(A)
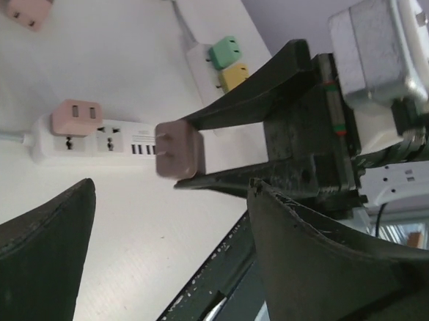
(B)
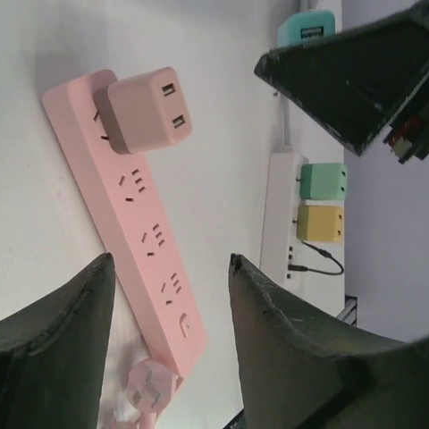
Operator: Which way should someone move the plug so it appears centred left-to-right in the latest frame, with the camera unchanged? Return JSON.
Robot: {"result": "right"}
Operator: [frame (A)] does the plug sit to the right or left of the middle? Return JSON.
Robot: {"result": "left"}
